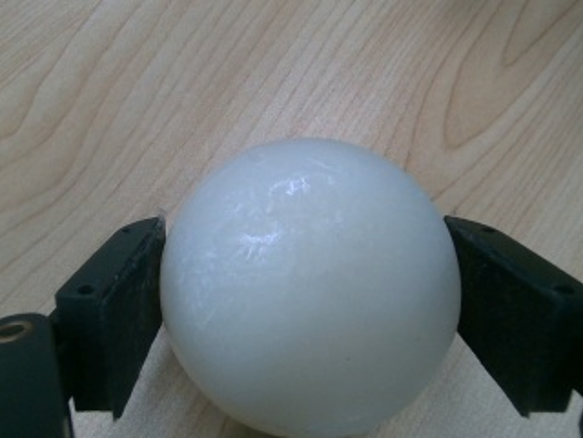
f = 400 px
Length of the straight line joining the spot at column 465, row 261 and the spot at column 567, row 243 in m?
0.06m.
How far is the spot at column 542, row 351 away from the spot at column 511, row 106 in m?
0.09m.
From the camera, how far is the spot at column 567, row 243 in m?
0.12m.
In terms of distance from the camera, does the spot at column 465, row 261 exceed the spot at column 540, row 150?
No.
